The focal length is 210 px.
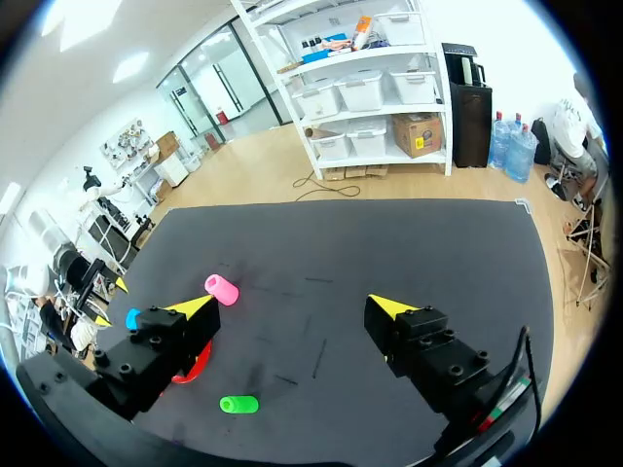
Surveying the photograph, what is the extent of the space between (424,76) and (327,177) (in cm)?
113.7

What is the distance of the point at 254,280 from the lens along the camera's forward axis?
364mm

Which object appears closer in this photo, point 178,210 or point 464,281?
point 464,281

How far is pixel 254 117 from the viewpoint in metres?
3.403

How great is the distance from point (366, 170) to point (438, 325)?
1598 mm

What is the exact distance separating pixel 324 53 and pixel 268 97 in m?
2.380

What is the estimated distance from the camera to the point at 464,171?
1.159 m

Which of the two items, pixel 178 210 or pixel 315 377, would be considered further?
pixel 178 210

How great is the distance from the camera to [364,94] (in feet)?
3.366

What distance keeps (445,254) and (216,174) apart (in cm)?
320.8

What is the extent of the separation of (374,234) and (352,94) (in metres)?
1.128

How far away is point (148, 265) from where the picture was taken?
0.571 metres

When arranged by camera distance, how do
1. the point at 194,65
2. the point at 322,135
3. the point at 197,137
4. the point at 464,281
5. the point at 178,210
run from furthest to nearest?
the point at 197,137 > the point at 194,65 > the point at 322,135 > the point at 178,210 > the point at 464,281

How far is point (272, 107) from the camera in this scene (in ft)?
10.056

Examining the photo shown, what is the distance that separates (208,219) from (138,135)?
175.32 inches

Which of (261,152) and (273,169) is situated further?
(261,152)

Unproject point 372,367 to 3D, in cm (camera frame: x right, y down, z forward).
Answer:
(8.9, 17.0, 19.6)

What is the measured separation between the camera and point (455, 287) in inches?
8.33

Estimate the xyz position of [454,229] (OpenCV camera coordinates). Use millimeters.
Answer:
(251, 3, 265)

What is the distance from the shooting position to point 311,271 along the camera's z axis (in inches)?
13.05

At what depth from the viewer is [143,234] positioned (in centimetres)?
277.1

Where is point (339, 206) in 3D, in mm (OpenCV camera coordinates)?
(80, -41, 404)

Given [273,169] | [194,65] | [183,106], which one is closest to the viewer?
[273,169]
